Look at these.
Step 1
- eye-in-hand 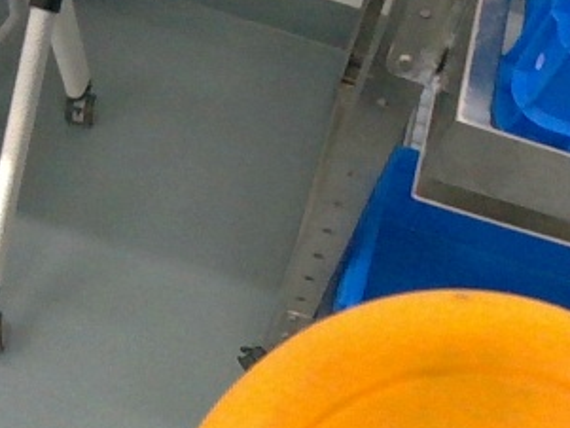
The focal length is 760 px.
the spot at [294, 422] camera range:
92 mm
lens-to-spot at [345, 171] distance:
710 mm
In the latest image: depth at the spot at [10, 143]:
999 mm
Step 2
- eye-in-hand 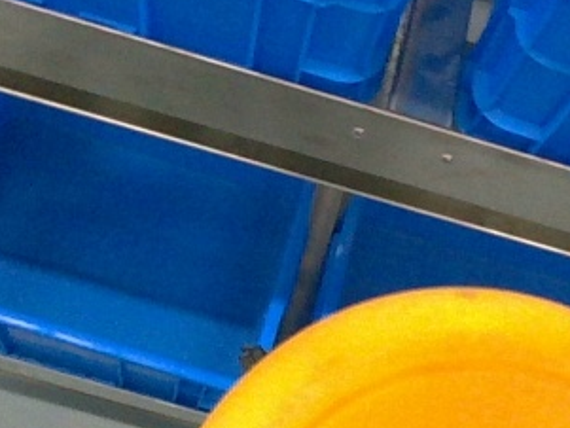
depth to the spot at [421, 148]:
446 mm
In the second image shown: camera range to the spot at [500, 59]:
394 mm
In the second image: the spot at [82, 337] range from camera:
742 mm
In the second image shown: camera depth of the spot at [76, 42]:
442 mm
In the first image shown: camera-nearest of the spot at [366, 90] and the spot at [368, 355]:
The spot at [368, 355]
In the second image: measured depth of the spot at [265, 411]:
89 mm
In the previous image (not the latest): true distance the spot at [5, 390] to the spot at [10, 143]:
346 mm
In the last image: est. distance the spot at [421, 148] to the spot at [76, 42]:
208 mm
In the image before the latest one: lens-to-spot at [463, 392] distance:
93 mm
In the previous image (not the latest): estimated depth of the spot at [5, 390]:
1063 mm
